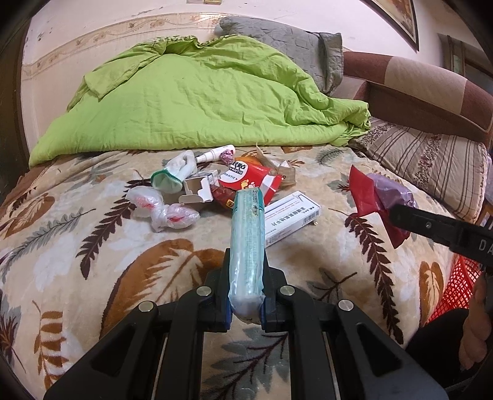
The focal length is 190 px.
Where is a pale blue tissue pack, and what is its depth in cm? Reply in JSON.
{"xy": [248, 246], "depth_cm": 9.2}
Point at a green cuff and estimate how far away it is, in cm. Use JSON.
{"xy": [175, 175], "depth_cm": 24.2}
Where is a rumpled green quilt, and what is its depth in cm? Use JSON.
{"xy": [200, 92], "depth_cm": 50.8}
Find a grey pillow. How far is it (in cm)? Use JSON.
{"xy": [283, 46], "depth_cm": 63.3}
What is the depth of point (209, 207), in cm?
28.7
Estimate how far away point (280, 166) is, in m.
0.345
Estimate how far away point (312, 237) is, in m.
0.247
